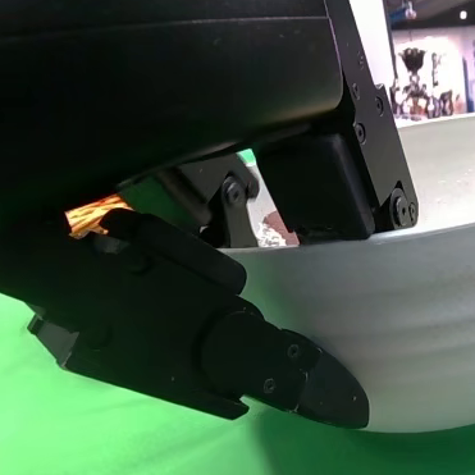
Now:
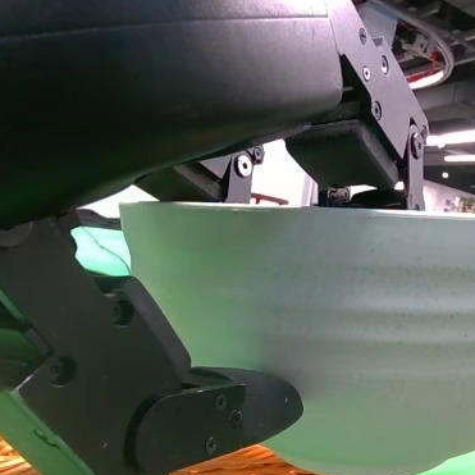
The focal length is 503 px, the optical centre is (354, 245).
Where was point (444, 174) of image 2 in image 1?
[462, 14]
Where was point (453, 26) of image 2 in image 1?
out of view
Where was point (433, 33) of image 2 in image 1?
out of view
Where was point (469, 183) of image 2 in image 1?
out of view
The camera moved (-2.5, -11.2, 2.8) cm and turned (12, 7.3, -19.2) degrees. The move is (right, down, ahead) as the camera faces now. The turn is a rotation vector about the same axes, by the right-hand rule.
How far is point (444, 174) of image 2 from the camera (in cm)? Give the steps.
In image 1: (462, 14)
Lens distortion: small
Corrected for the turn = (462, 14) rotated by (-12, -7.3, 19.2) degrees = (440, 167)
Disparity in y = 167 - 174 = -7 px, too small to triangulate
Estimated depth ≈ 547.9 cm
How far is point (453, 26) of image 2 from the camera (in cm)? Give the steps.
In image 1: out of view, so can't triangulate
Estimated depth ≈ 411.3 cm
